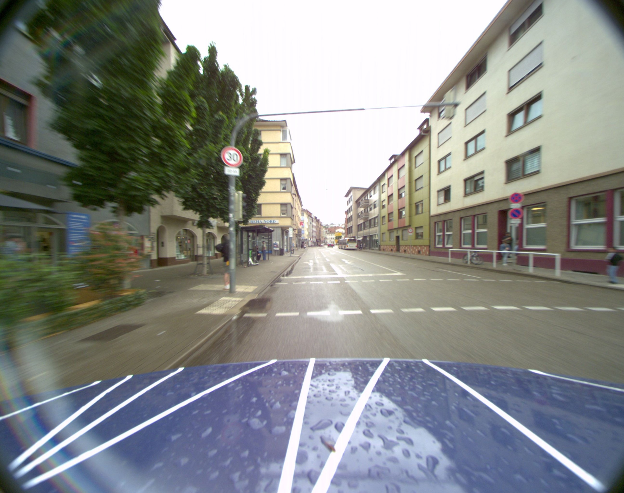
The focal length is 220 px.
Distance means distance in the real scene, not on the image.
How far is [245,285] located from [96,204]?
197 inches

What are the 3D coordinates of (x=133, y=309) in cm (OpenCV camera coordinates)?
(-413, 138, 504)

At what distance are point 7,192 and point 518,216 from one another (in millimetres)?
20295

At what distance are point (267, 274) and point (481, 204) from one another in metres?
16.6

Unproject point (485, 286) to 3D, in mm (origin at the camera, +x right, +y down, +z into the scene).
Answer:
(6509, 1395, 8265)

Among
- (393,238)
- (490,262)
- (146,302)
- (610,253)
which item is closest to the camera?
(146,302)

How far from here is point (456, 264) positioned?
15.9m

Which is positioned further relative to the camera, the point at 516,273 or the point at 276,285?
the point at 516,273

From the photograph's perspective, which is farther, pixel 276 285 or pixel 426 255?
pixel 426 255

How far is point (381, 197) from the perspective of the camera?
41.7 meters

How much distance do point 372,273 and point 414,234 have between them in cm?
1901

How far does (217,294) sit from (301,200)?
59.8 meters

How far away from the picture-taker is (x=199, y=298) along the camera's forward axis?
259 inches

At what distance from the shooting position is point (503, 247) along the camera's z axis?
1370 cm

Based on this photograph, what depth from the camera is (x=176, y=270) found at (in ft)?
41.3

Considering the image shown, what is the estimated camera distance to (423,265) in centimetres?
1567

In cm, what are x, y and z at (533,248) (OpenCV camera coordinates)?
(1292, -4, 1283)

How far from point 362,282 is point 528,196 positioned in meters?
12.2

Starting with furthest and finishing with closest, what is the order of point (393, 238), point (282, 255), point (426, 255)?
point (393, 238) > point (282, 255) > point (426, 255)

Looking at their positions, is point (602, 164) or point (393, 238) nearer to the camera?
point (602, 164)

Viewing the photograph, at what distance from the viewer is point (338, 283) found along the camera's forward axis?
922 cm

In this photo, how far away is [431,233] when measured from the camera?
23.9 m

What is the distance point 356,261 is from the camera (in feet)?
62.4
